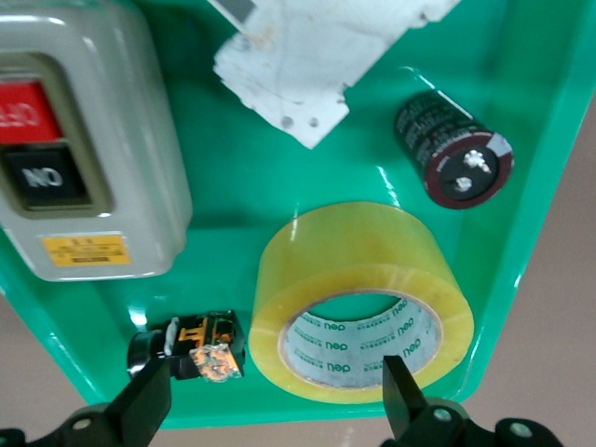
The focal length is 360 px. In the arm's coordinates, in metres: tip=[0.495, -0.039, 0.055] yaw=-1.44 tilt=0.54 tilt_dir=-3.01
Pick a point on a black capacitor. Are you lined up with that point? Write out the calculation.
Black capacitor: at (452, 162)
Where the gripper would land: (279, 338)
Error right in the image ≈ 0.063 m
Error up in the image ≈ 0.094 m
Image right, in the arm's axes = (cos(yaw), sin(yaw)) = (cos(-1.44), sin(-1.44)) = (0.130, -0.991)
Image up, in the arm's axes = (-sin(yaw), cos(yaw)) = (0.991, 0.130)
Move = error right × image right + error up × image up = 0.063 × (0.130, -0.991) + 0.094 × (0.991, 0.130) = (0.101, -0.050) m
New position = tip + move = (0.495, -0.039) + (0.101, -0.050) = (0.596, -0.089) m
Length of the move = √(0.101² + (-0.050)²) = 0.113 m
Lined up (within 0.02 m)? 0.113 ≥ 0.02, so no
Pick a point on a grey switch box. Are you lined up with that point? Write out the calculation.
Grey switch box: at (78, 177)
Where the gripper would land: (279, 338)
Error right in the image ≈ -0.063 m
Error up in the image ≈ 0.091 m
Image right, in the arm's axes = (cos(yaw), sin(yaw)) = (cos(-1.44), sin(-1.44)) = (0.130, -0.991)
Image up, in the arm's axes = (-sin(yaw), cos(yaw)) = (0.991, 0.130)
Move = error right × image right + error up × image up = -0.063 × (0.130, -0.991) + 0.091 × (0.991, 0.130) = (0.082, 0.074) m
New position = tip + move = (0.495, -0.039) + (0.082, 0.074) = (0.577, 0.035) m
Length of the move = √(0.082² + 0.074²) = 0.110 m
Lined up (within 0.02 m)? 0.110 ≥ 0.02, so no
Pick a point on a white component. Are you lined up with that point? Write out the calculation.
White component: at (298, 65)
Where the gripper would land: (279, 338)
Error right in the image ≈ 0.012 m
Error up in the image ≈ 0.121 m
Image right, in the arm's axes = (cos(yaw), sin(yaw)) = (cos(-1.44), sin(-1.44)) = (0.130, -0.991)
Image up, in the arm's axes = (-sin(yaw), cos(yaw)) = (0.991, 0.130)
Move = error right × image right + error up × image up = 0.012 × (0.130, -0.991) + 0.121 × (0.991, 0.130) = (0.121, 0.004) m
New position = tip + move = (0.495, -0.039) + (0.121, 0.004) = (0.616, -0.035) m
Length of the move = √(0.121² + 0.004²) = 0.121 m
Lined up (within 0.02 m)? 0.121 ≥ 0.02, so no
